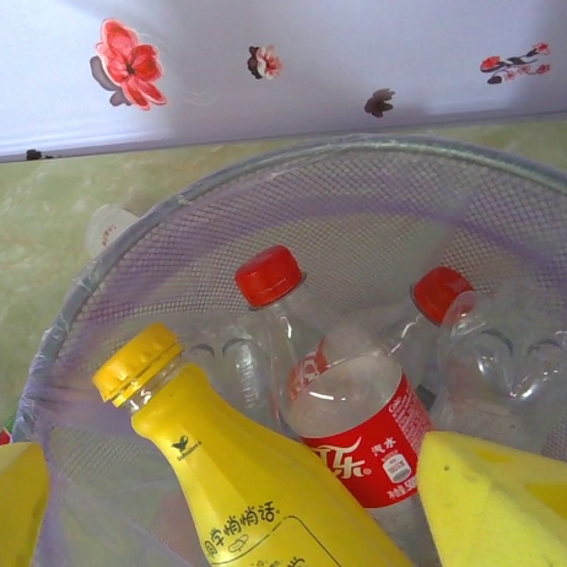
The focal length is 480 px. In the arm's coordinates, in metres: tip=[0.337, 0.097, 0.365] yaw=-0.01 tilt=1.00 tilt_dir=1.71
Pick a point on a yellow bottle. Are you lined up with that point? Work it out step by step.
Yellow bottle: pixel (244, 469)
Going straight down, the gripper lands at: (299, 511)
Gap right in the image ≈ -0.020 m
Gap up in the image ≈ 0.016 m
Image right, in the arm's axes = (cos(yaw), sin(yaw)) = (cos(-0.01), sin(-0.01)) = (1.000, -0.010)
Image up, in the arm's axes = (-sin(yaw), cos(yaw)) = (0.010, 1.000)
Move = gap right × image right + gap up × image up = -0.020 × (1.000, -0.010) + 0.016 × (0.010, 1.000) = (-0.020, 0.016) m
Target = tip + move = (0.337, 0.097) + (-0.020, 0.016) = (0.317, 0.113) m
Distance to move = √((-0.020)² + 0.016²) = 0.026 m
Lined up (within 0.02 m)? 0.026 ≥ 0.02, so no
